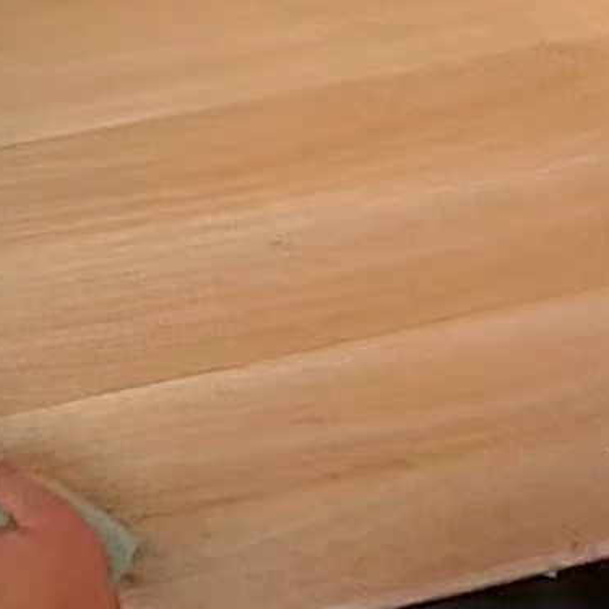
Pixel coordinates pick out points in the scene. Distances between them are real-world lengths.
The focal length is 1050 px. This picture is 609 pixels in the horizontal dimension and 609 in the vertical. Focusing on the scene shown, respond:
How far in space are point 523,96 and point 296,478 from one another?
0.862 feet

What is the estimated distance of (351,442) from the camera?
631 millimetres

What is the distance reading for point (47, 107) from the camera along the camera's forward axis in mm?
611

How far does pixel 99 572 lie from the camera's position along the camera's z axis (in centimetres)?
61.3

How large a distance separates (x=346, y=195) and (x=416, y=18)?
0.114m

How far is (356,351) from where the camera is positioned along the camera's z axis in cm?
62.9

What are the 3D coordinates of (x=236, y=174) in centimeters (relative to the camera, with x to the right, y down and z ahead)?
(-4.0, -7.7, 62.2)

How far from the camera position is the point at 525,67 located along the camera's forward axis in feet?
2.004

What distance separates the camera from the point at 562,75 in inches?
24.07

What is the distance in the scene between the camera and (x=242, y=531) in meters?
0.635

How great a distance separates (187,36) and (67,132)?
8.8cm

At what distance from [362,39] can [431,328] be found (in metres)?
0.177

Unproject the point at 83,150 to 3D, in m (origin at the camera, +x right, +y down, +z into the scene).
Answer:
(-0.127, -0.090, 0.617)

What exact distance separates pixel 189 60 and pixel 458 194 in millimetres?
177

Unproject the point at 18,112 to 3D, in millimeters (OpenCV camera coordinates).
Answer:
(-163, -110, 611)

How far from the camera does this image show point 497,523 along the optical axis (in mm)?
639

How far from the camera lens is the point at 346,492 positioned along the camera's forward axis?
2.085 ft

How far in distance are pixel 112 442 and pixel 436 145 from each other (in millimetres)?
253
